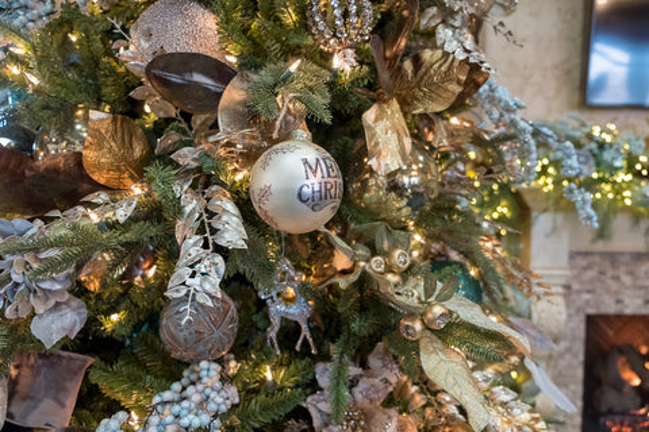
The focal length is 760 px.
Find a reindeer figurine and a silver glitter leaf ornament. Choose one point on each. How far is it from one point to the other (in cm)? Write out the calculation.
Reindeer figurine: pixel (285, 308), depth ≈ 80.5 cm
Silver glitter leaf ornament: pixel (200, 247), depth ≈ 67.4 cm
Difference in the image plane ≈ 9.8 cm
Depth difference = 80.5 - 67.4 = 13.1 cm
Distance = √(difference in the image plane² + depth difference²) = √(9.8² + 13.1²) = 16.4 cm
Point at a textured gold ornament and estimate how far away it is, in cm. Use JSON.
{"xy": [387, 137], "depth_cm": 79.7}
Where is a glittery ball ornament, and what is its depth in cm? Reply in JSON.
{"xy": [296, 185], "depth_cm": 67.7}
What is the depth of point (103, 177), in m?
0.785
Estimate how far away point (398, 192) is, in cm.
83.9
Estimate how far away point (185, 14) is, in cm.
81.1
